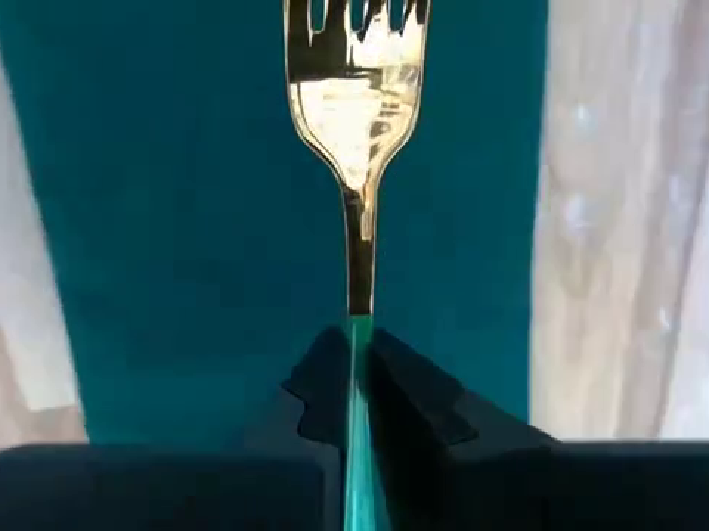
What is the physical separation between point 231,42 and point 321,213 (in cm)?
4.3

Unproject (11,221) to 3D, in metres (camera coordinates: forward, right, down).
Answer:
(0.100, -0.076, -0.010)

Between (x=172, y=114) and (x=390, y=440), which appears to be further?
(x=172, y=114)

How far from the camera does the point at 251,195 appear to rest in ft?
0.36

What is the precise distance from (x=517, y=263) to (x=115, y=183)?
105 mm

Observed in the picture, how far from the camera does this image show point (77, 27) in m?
0.09

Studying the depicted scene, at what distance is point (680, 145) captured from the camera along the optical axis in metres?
0.14

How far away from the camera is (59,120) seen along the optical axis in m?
0.10

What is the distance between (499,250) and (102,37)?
0.352 ft

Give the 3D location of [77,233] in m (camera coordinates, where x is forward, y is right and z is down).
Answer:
(0.104, -0.063, -0.007)

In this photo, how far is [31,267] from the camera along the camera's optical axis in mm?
104

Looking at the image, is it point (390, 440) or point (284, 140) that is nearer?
point (390, 440)

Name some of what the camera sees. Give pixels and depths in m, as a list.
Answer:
- napkin [169,193]: 0.106 m
- gold fork [358,103]: 0.090 m

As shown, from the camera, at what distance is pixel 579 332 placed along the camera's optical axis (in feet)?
0.49

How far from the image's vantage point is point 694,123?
13.8 centimetres

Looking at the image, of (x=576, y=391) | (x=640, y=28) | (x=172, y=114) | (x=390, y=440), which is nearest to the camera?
(x=390, y=440)

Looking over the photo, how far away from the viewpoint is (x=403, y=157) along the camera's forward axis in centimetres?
11.8

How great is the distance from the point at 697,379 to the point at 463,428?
14.9 cm
